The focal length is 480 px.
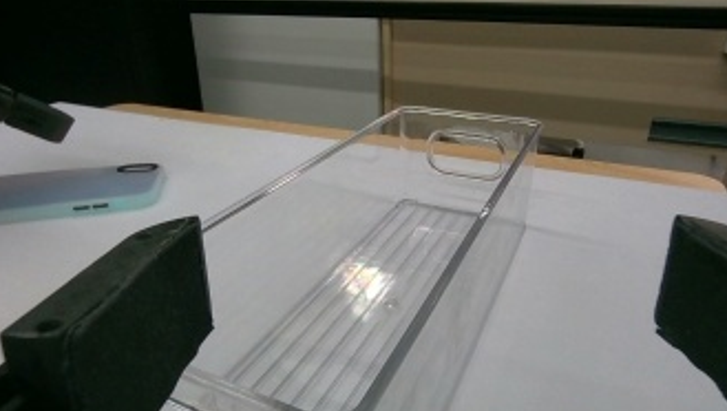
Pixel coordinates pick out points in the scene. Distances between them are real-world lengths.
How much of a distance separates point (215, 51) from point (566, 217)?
5.504ft

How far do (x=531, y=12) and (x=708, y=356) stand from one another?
3.456 ft

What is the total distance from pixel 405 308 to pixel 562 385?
8.3 centimetres

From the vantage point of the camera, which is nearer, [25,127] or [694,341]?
[694,341]

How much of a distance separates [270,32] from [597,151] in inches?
43.76

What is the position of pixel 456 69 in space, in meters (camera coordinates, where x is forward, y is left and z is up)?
(1.437, -0.282, 0.412)

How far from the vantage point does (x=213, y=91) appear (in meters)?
1.85

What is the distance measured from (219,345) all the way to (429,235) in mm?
157

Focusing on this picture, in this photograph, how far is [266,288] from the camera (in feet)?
0.76

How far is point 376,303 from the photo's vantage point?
0.834ft

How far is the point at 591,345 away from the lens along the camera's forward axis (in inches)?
8.61

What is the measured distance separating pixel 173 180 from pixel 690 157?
4.405 feet

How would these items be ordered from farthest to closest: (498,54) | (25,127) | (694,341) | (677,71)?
(498,54)
(677,71)
(25,127)
(694,341)

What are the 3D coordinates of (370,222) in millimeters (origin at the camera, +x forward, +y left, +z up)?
(323, -5, -11)

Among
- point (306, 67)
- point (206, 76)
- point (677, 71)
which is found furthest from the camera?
point (206, 76)

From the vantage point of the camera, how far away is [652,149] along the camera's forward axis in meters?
1.28

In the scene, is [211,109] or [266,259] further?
[211,109]

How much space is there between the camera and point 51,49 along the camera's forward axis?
1379 mm

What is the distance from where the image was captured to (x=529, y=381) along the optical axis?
0.20 meters

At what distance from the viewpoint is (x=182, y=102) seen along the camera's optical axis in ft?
5.39

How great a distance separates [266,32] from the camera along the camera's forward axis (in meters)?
1.63

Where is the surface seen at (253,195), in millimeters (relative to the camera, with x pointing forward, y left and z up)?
(211, 48, 4)

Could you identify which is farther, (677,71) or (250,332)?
(677,71)
